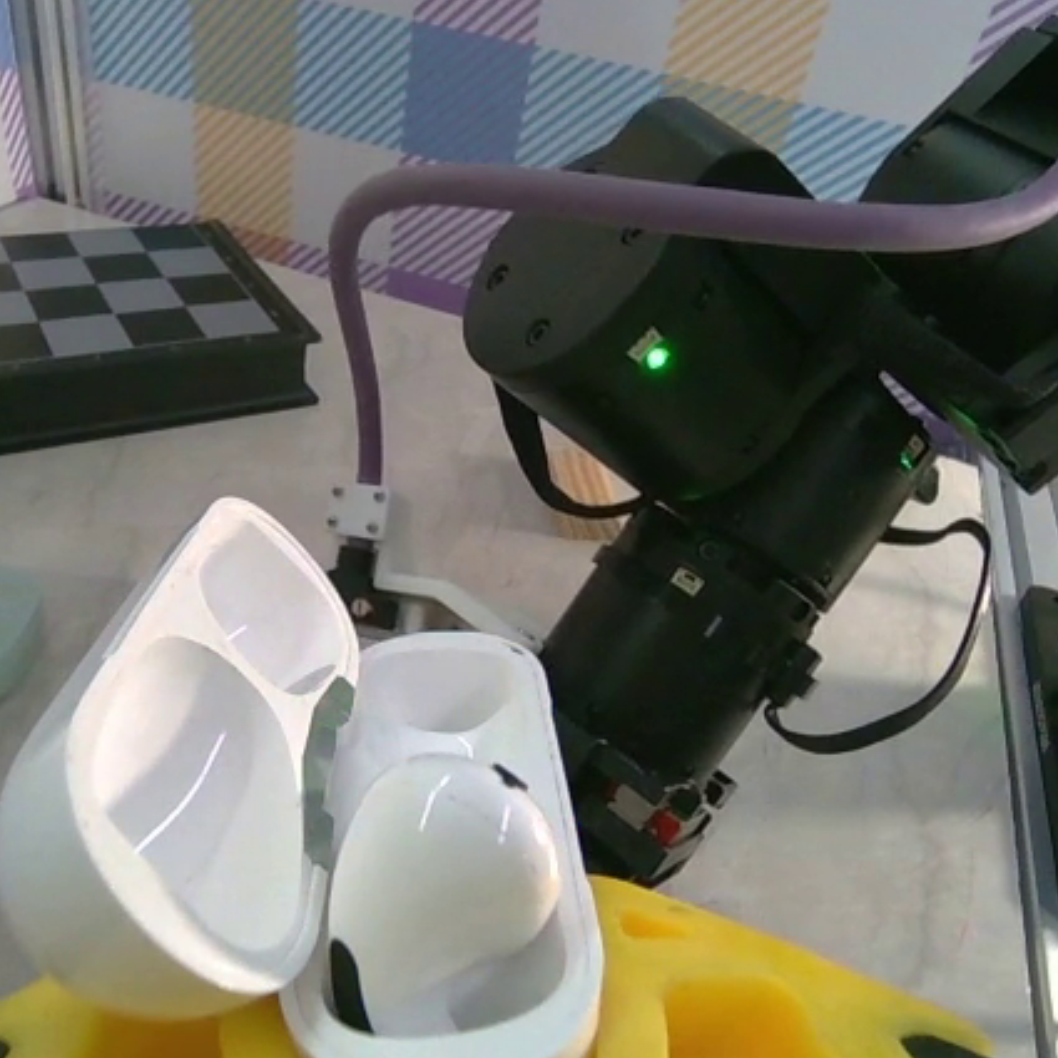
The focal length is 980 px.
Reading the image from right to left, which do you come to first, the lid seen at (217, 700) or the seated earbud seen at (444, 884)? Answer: the seated earbud
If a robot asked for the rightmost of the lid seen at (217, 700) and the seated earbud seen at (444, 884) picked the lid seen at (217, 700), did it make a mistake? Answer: yes
